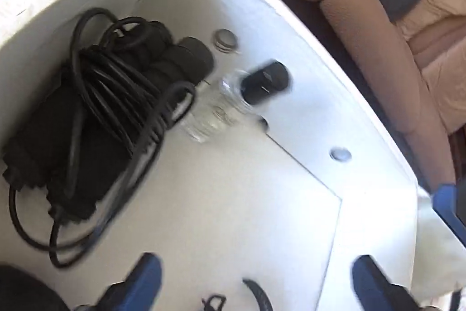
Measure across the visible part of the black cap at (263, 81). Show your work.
Real span ≈ 1.6 cm
Edges: (257, 69), (271, 96)
Span in pixels = √((271 − 257)² + (96 − 69)²) = 30 px
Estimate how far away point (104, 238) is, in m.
0.15
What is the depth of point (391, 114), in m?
0.96
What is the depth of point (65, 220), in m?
0.11
